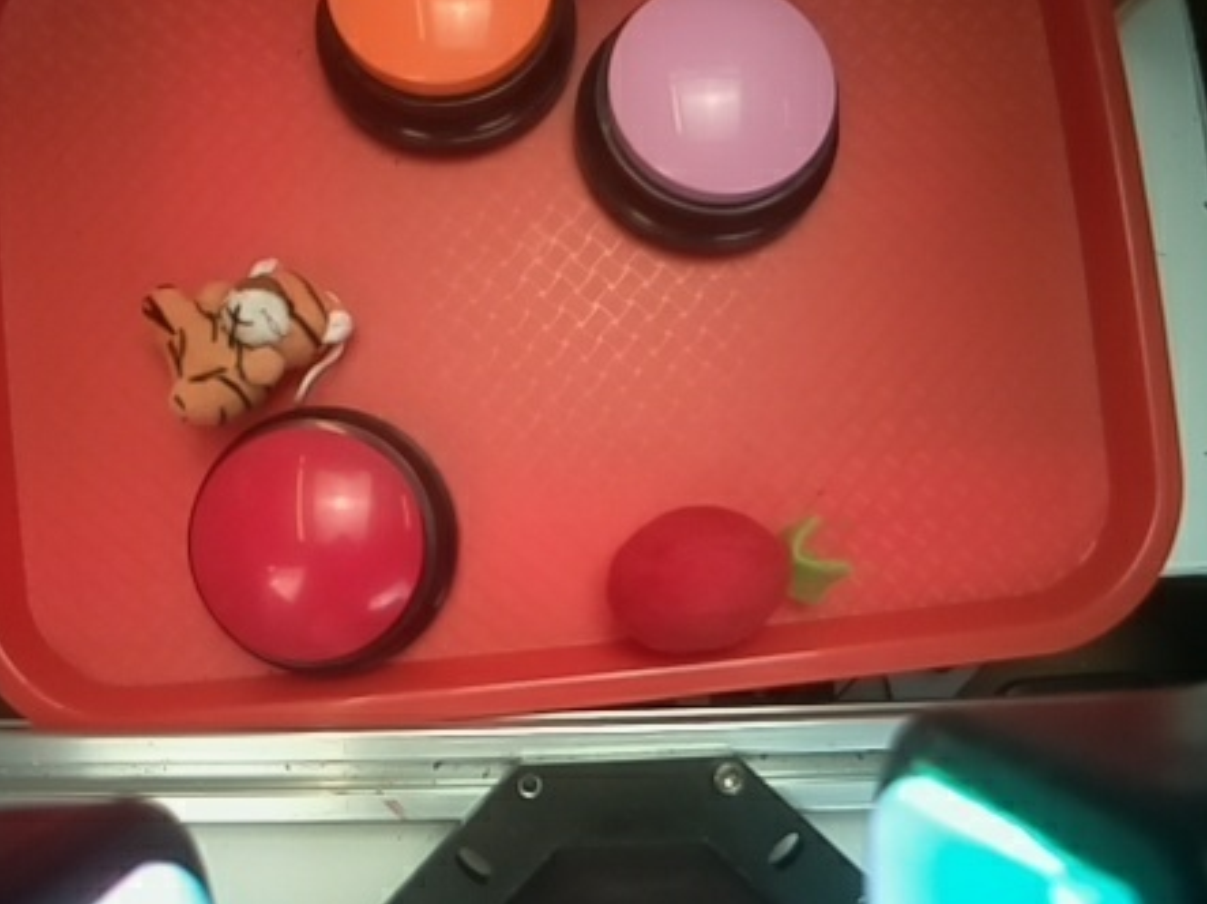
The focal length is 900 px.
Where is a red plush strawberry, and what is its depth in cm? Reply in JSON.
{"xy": [704, 578], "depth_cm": 26.0}
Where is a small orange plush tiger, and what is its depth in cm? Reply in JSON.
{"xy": [243, 341], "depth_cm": 26.6}
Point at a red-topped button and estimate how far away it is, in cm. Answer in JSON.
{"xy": [320, 537], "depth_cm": 25.7}
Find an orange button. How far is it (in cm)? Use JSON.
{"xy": [442, 6], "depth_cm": 26.2}
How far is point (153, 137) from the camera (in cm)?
29.2
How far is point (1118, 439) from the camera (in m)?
0.296
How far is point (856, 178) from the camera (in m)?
0.299
